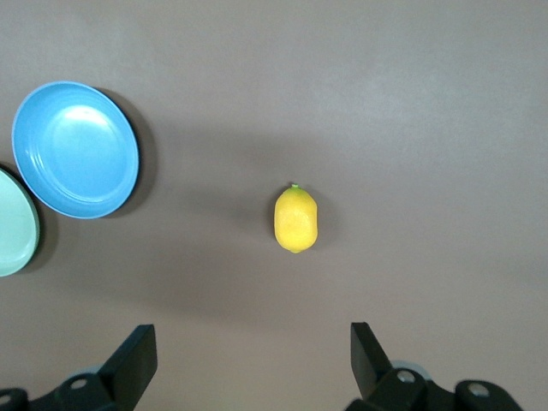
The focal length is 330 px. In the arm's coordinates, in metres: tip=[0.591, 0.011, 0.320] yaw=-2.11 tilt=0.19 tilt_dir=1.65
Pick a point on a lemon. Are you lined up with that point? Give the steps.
Lemon: pixel (295, 210)
Going straight down, the gripper lands at: (298, 207)
Error right in the picture ~ -0.003 m
Error up in the picture ~ -0.004 m
Picture right, in the arm's axes = (cos(yaw), sin(yaw)) = (cos(-2.11), sin(-2.11)) = (-0.513, -0.858)
Picture up, in the arm's axes = (-sin(yaw), cos(yaw)) = (0.858, -0.513)
Move = error right * picture right + error up * picture up = -0.003 * (-0.513, -0.858) + (-0.004) * (0.858, -0.513) = (-0.002, 0.005) m
New position = tip + move = (0.591, 0.011) + (-0.002, 0.005) = (0.589, 0.016) m
Length of the move = sqrt((-0.002)**2 + 0.005**2) = 0.005 m
Lined up (within 0.02 m)? 0.005 < 0.02, so yes
